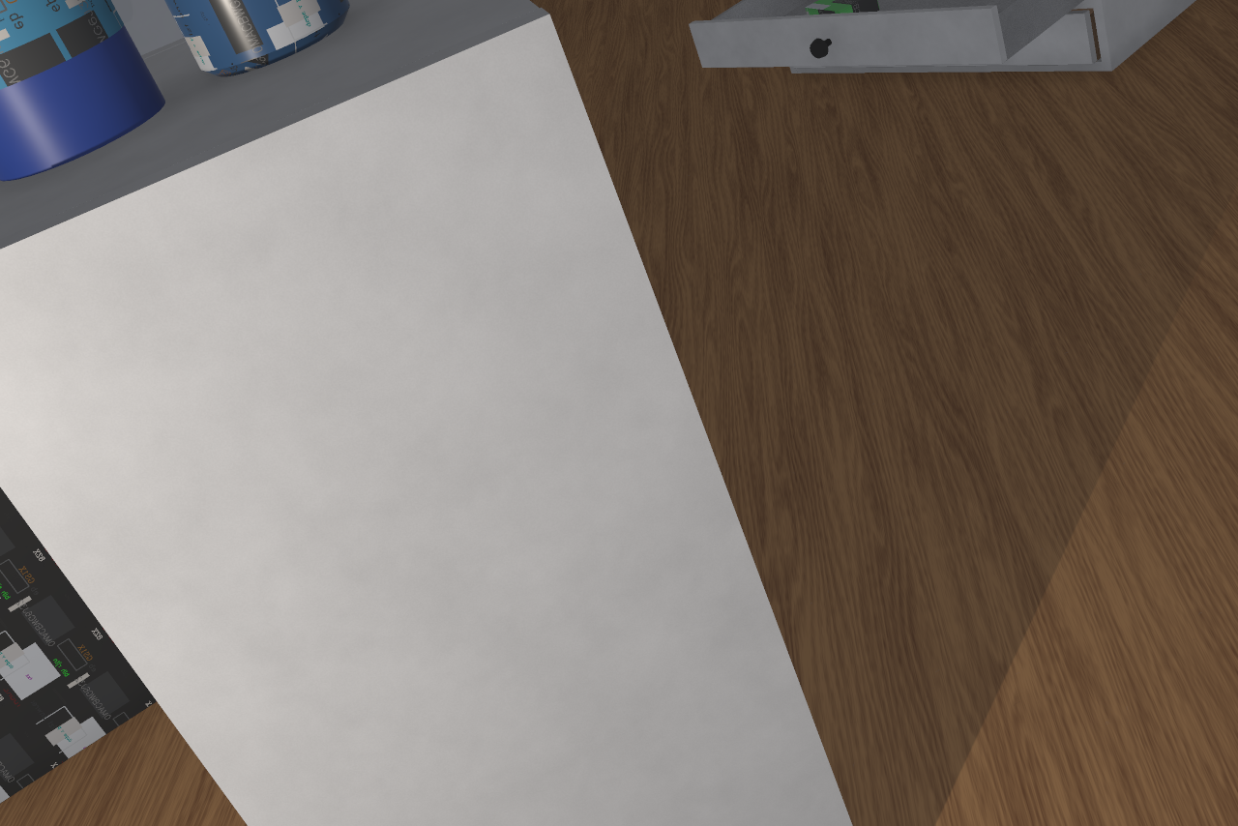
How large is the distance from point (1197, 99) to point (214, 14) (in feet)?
4.43

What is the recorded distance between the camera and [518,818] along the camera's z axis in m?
0.69

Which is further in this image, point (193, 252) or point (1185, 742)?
point (1185, 742)

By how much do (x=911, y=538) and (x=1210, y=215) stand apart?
1.828 ft

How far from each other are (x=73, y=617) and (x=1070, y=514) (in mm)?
902

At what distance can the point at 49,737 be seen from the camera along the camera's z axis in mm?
1225

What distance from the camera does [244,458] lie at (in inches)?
21.94

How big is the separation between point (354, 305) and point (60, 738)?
0.89 m

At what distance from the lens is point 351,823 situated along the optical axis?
0.66 m

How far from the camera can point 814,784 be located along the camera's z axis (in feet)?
2.39

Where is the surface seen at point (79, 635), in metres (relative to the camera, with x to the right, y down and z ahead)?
(-0.510, 0.211, 1.212)

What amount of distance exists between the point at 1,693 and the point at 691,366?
77.7cm

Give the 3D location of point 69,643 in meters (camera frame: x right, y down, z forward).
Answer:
(-0.518, 0.217, 1.209)

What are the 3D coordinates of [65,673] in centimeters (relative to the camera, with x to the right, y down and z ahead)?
(-52.5, 24.7, 121.5)

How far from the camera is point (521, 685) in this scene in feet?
2.12

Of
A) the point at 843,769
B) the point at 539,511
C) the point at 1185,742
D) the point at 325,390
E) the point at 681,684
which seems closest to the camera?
the point at 325,390

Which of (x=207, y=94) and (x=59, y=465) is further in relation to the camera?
(x=207, y=94)

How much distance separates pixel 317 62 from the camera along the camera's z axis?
0.59 m

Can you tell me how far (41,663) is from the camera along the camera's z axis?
1201 millimetres

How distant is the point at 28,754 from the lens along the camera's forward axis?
48.01 inches

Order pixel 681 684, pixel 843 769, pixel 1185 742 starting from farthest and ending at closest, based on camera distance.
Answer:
1. pixel 843 769
2. pixel 1185 742
3. pixel 681 684

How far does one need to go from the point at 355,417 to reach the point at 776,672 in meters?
0.27

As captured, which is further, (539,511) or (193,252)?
(539,511)
